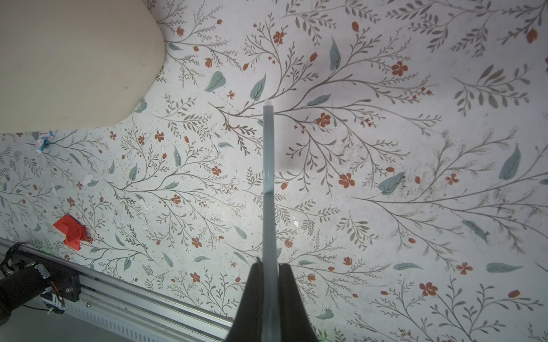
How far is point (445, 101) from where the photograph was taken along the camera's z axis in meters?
0.201

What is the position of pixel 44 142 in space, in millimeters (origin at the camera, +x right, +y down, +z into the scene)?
(-424, -43, 356)

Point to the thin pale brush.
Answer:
(267, 148)

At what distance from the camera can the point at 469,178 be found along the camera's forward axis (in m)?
0.208

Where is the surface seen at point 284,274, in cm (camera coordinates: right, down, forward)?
(0.5, 4.3, 8.2)

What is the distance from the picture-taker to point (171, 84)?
275 mm

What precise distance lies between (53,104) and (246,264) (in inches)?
11.61

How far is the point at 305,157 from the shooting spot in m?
0.247

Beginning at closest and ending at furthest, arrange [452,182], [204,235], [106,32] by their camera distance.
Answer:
[106,32]
[452,182]
[204,235]

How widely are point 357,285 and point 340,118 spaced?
21.0cm

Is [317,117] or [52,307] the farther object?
[52,307]

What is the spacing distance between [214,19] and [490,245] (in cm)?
41.1

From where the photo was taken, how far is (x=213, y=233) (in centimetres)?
30.4

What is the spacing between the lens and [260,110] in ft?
0.820

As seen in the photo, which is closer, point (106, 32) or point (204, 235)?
point (106, 32)

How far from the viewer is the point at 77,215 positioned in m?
0.377

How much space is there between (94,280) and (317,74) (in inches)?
22.10

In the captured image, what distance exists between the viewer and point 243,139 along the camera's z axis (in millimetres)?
263
